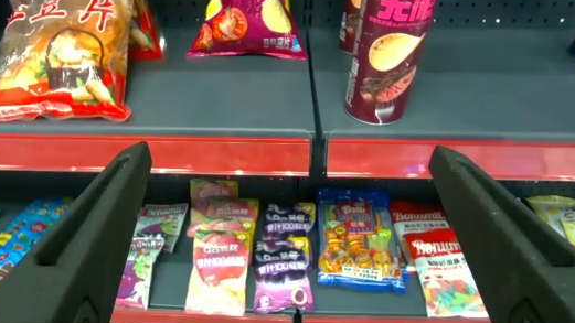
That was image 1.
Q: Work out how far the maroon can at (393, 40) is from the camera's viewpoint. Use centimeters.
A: 34.2 centimeters
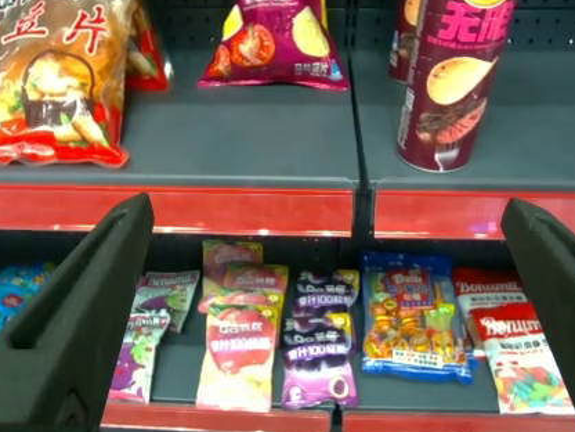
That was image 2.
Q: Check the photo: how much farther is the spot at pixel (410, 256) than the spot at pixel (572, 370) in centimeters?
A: 71.3 centimeters
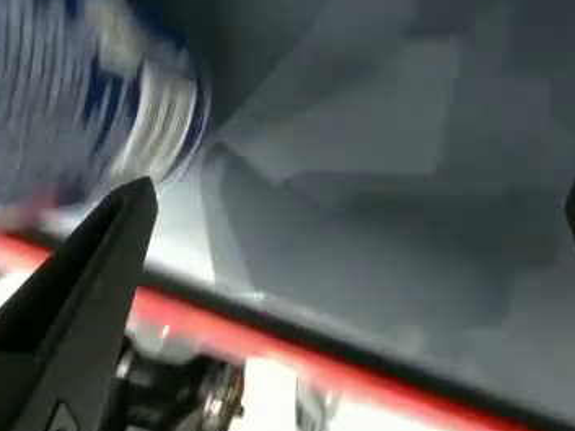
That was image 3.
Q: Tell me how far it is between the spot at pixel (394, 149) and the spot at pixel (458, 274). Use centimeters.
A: 4.3 centimeters
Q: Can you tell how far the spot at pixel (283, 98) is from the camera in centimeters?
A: 16.5 centimeters
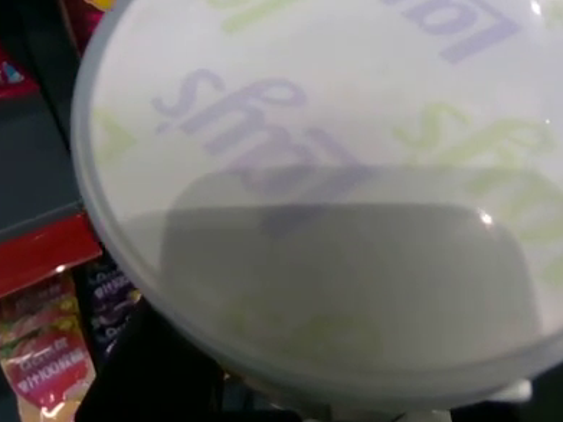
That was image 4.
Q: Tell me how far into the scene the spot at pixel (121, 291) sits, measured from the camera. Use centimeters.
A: 75.8 centimeters
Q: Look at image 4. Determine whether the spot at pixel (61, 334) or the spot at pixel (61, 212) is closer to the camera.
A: the spot at pixel (61, 212)
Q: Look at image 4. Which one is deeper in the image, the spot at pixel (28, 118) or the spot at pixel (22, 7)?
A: the spot at pixel (22, 7)
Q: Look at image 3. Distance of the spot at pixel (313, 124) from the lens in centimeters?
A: 16.4 centimeters
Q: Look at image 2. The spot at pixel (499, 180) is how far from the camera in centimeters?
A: 37.5 centimeters
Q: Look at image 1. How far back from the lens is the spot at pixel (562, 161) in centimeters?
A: 39.3 centimeters
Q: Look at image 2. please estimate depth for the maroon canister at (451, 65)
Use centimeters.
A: 33.4 centimeters
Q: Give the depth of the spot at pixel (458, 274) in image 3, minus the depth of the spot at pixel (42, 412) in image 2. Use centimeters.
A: 9.4 centimeters
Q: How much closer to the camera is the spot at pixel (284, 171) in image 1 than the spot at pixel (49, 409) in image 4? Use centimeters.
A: 26.8 centimeters
